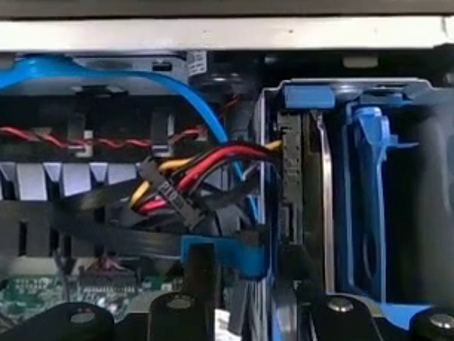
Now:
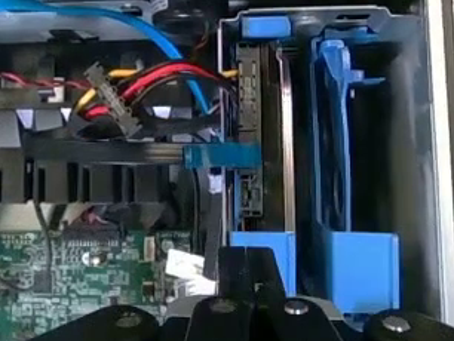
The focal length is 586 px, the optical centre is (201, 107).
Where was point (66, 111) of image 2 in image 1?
[94, 166]
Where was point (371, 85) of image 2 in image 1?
[404, 148]
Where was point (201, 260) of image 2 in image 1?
[225, 315]
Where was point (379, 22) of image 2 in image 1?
[416, 91]
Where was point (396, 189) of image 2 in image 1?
[428, 253]
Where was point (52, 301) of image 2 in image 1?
out of view
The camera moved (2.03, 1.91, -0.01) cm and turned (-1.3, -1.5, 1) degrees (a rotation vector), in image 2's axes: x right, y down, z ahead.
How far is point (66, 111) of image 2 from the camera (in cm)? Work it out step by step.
In image 1: (94, 166)
Lens distortion: small
With the camera's turn undone = (94, 166) rotated by (1.3, 1.5, -1) degrees = (111, 154)
Parallax in x = 111 - 66 = 45 px
Pixels from centre = 111 - 201 = -90 px
Depth = (focal length × move right - pixels from centre × move ahead) / parallax = (586 × 2.03 - (-90) × (-0.01)) / 45 = (1189.58 - 0.9) / 45 = 1188.68 / 45 = 26.4 cm
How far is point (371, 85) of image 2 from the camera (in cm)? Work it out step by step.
In image 1: (404, 148)
Lens distortion: small
With the camera's turn undone = (404, 148) rotated by (1.3, 1.5, -1) degrees = (422, 131)
Parallax in x = 422 - 371 = 51 px
Pixels from centre = 422 - 201 = 221 px
Depth = (focal length × move right - pixels from centre × move ahead) / parallax = (586 × 2.03 - 221 × (-0.01)) / 51 = (1189.58 - (-2.21)) / 51 = 1191.79 / 51 = 23.4 cm
